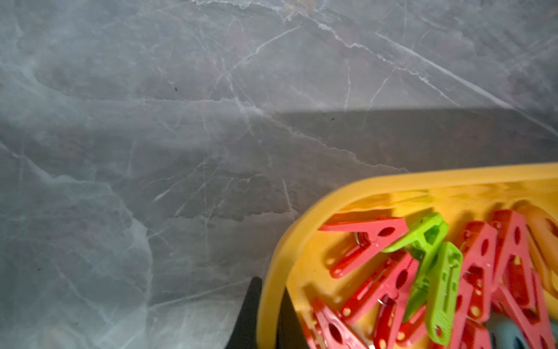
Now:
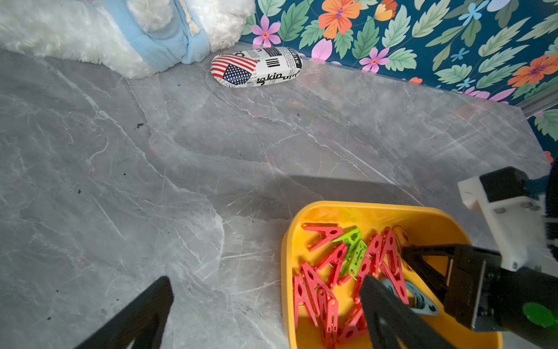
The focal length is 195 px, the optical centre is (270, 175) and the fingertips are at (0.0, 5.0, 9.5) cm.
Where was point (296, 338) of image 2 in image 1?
out of view
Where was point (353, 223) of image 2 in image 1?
[428, 204]
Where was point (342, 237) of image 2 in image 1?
[406, 241]
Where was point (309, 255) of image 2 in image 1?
[333, 283]
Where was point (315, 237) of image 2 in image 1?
[344, 242]
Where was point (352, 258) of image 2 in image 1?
[432, 288]
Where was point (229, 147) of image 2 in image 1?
[151, 78]
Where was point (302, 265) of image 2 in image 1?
[316, 313]
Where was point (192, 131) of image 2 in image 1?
[72, 54]
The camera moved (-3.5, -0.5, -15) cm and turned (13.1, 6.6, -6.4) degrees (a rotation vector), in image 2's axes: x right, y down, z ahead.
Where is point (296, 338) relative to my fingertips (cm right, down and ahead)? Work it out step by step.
In image 1: out of view, so can't triangulate
Estimated depth ≈ 20.8 cm
Right of the camera ≈ 2.8 cm
Down from the camera ≈ 16.3 cm
From the fingertips = (right, down, depth) - fingertips = (2.8, 16.3, 20.8) - (0.0, 5.0, 9.5) = (2.8, 11.3, 11.3) cm
Between the fingers? no
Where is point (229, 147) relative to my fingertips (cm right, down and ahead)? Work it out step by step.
In image 1: (151, 78)
Lens distortion: small
Without the rotation = (151, 78) rotated by (-13.1, -6.6, 6.4) degrees = (140, 111)
Parallax in x = 140 - 229 = -89 px
Pixels from centre = 140 - 270 = -130 px
Depth = (focal length × move right - pixels from centre × move ahead) / parallax = (195 × (-3.5) - (-130) × (-15)) / (-89) = (-682.5 - 1950) / (-89) = -2632.5 / (-89) = 29.6 cm
Right of the camera ≈ -6.3 cm
Down from the camera ≈ -3.9 cm
From the fingertips = (right, down, depth) - fingertips = (-6.3, -3.9, 29.6) - (0.0, 5.0, 9.5) = (-6.3, -8.9, 20.1) cm
Between the fingers? no
